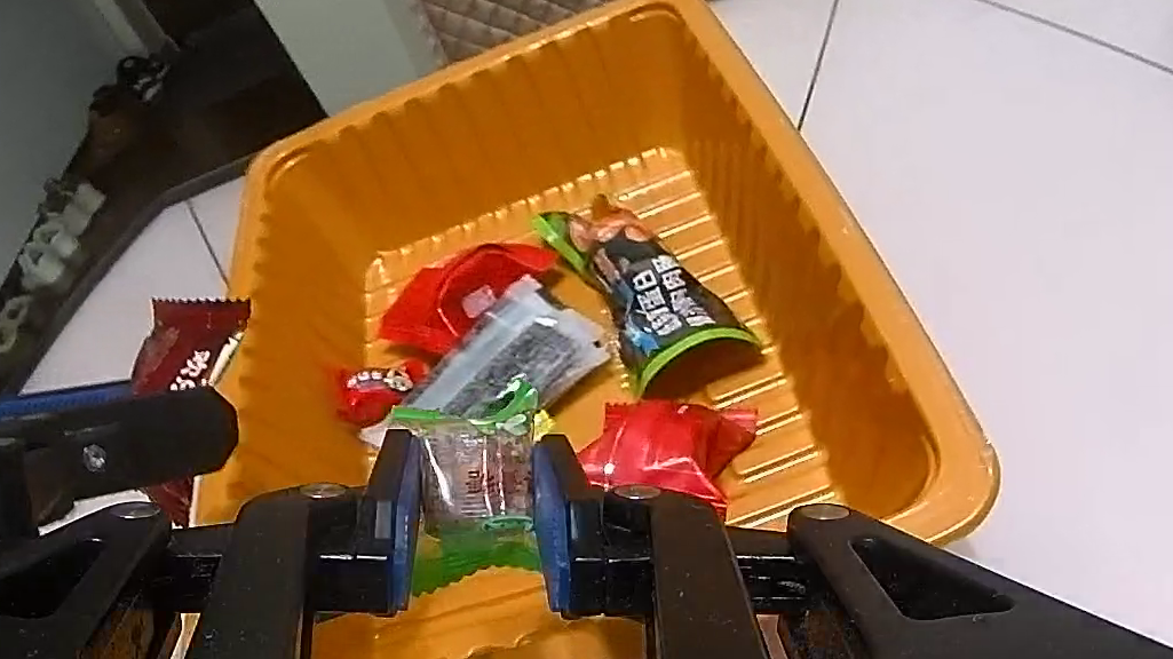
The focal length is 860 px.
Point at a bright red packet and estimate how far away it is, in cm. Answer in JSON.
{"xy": [449, 296], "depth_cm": 33.3}
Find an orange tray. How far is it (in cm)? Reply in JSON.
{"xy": [633, 100], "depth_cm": 37.5}
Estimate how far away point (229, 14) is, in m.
3.009
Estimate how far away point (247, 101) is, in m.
2.573
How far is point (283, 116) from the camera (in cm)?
242.2
